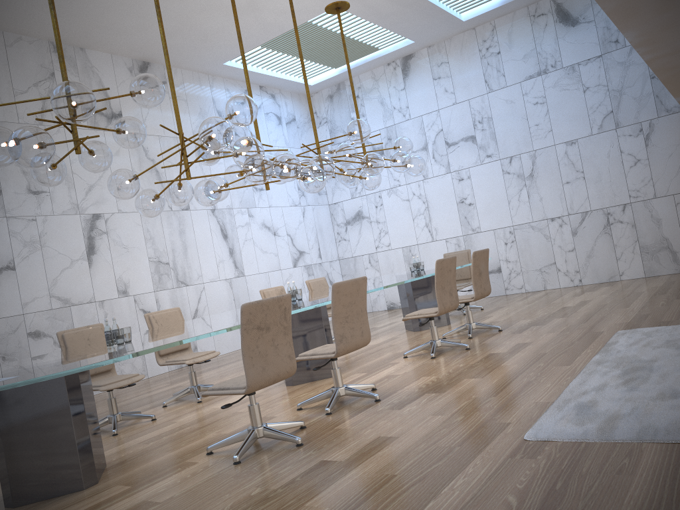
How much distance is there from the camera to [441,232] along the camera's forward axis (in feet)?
38.3

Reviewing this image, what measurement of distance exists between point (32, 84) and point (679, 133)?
9592mm

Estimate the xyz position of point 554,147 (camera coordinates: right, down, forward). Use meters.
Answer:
(3.76, -1.89, 10.31)

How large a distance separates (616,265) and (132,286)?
7840 mm

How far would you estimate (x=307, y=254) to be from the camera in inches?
483

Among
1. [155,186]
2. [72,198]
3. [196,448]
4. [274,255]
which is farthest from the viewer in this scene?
[274,255]

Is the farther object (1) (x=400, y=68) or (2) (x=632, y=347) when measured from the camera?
(1) (x=400, y=68)

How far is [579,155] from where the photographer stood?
1009 centimetres

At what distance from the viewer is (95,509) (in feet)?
11.1

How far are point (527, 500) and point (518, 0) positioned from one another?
956cm

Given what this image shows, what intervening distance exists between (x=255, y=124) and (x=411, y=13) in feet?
15.9

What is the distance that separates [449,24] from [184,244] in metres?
6.08

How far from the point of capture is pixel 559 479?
263 centimetres

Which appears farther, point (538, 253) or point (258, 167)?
point (538, 253)

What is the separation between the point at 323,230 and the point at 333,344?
7.94 metres

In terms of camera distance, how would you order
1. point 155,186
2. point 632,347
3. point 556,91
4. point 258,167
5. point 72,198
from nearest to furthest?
point 632,347
point 258,167
point 72,198
point 155,186
point 556,91

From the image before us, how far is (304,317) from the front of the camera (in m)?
6.05

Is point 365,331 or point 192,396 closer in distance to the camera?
point 365,331

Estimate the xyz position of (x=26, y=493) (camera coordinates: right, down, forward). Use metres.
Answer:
(-1.97, 1.50, 3.71)

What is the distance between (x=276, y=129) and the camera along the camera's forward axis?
1212 centimetres

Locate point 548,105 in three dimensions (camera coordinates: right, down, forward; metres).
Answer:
(3.64, -2.61, 10.31)

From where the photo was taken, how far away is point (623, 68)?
959 cm

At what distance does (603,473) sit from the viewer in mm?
2599
